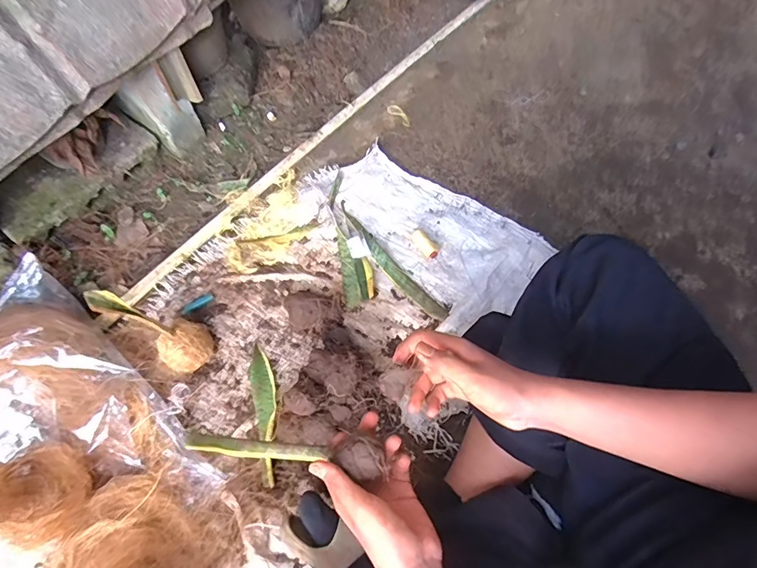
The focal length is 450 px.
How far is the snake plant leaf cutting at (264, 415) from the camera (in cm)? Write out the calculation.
Edges: (253, 348), (274, 485)
Real size ≈ 20.3 cm
Size in the image = √((274 − 253)² + (485 − 348)²) = 139 px
Distance from the camera = focal length × real size ÷ size in the image = 450 × 20.3 ÷ 139 = 65.7 cm
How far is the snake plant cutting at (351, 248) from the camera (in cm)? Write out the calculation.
Edges: (340, 170), (362, 303)
Real size ≈ 24.0 cm
Size in the image = √((362 − 340)² + (303 − 170)²) = 135 px
Distance from the camera = focal length × real size ÷ size in the image = 450 × 24.0 ÷ 135 = 80.0 cm
